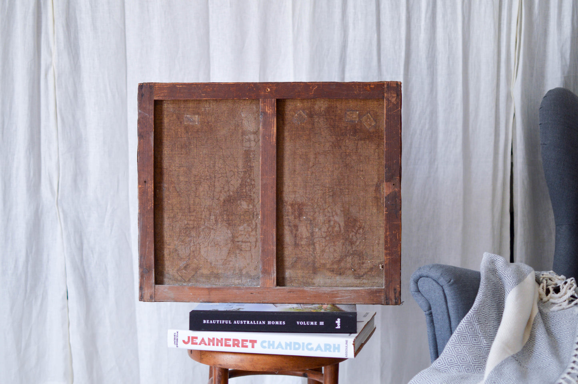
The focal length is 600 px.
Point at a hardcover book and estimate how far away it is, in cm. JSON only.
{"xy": [279, 341], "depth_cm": 98.7}
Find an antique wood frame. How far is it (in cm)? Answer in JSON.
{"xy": [269, 192], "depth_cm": 103.8}
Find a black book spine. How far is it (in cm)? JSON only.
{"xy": [273, 321], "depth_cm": 101.5}
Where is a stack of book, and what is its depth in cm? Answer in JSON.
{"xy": [277, 329], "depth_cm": 101.3}
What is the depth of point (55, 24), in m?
1.402
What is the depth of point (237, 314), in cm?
102.1
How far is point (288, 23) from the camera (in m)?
1.398
